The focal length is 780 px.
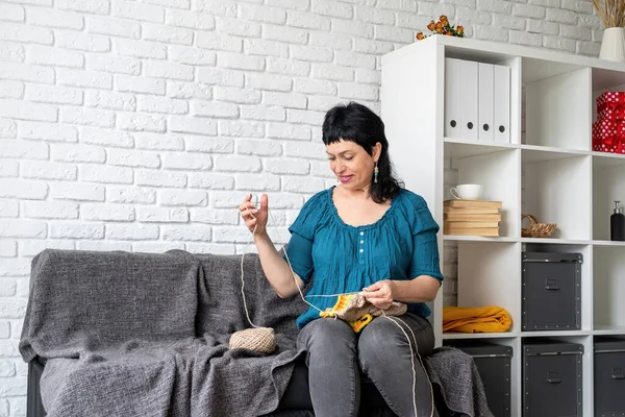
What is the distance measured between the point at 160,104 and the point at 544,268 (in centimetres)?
172

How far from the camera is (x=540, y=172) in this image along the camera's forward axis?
3.71m

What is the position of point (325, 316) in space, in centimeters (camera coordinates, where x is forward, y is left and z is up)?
(244, -4, -34)

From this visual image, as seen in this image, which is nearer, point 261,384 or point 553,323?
point 261,384

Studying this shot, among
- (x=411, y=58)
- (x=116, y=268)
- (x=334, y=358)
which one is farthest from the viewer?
(x=411, y=58)

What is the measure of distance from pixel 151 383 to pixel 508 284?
1661 millimetres

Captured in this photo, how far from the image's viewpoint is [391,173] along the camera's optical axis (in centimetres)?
276

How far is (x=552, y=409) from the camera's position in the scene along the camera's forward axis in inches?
127

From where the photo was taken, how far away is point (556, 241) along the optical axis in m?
3.30

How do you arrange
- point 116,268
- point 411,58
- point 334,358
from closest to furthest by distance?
point 334,358 < point 116,268 < point 411,58

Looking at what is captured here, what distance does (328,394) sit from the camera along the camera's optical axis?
2.19 meters

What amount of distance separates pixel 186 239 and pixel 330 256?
74 centimetres

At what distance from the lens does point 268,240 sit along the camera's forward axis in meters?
2.54

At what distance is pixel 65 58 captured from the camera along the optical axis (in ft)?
9.41

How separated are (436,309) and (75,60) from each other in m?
1.66

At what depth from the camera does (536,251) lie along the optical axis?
141 inches

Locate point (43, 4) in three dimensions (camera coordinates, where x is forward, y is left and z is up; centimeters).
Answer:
(284, 98, 74)

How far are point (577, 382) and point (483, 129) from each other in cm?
114

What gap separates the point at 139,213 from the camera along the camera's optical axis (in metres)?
2.99

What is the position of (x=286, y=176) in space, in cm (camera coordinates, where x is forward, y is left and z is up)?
(328, 11, 13)

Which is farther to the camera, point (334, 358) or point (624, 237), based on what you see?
point (624, 237)

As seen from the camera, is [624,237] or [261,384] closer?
[261,384]

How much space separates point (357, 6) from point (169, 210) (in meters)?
1.25
